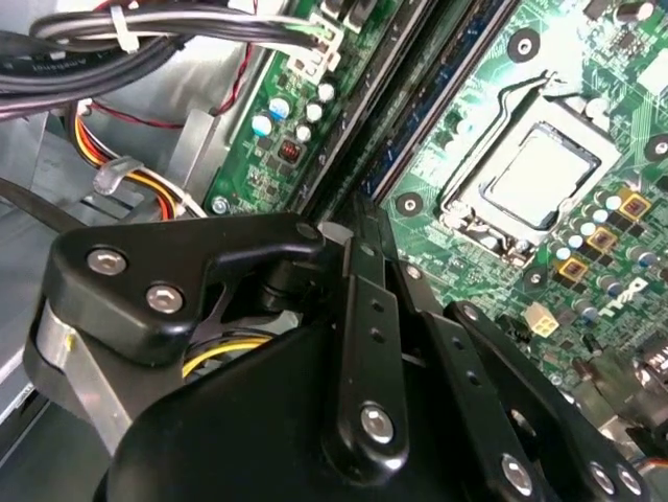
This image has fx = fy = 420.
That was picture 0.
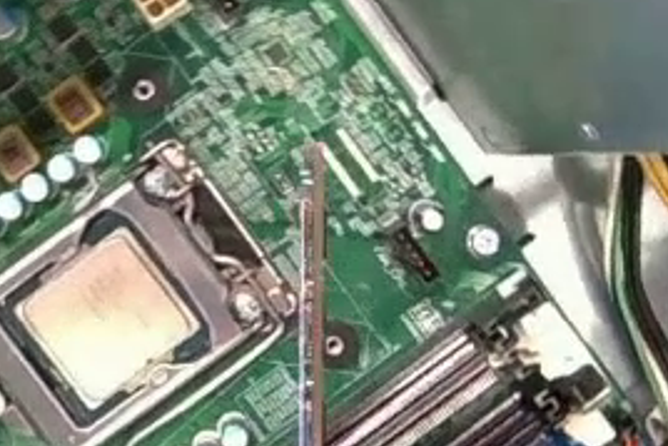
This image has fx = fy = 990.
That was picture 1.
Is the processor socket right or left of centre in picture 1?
left
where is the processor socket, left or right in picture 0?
right
